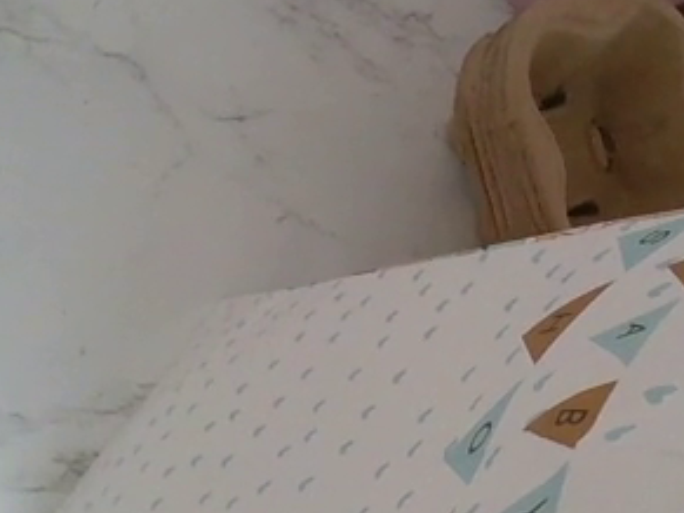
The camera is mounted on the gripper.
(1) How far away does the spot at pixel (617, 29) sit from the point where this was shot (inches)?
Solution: About 13.6 in
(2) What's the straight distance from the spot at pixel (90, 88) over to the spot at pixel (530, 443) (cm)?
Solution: About 25.6 cm
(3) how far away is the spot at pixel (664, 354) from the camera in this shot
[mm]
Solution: About 107 mm
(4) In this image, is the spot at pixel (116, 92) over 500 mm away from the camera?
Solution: No
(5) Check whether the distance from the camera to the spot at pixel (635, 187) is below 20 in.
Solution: Yes
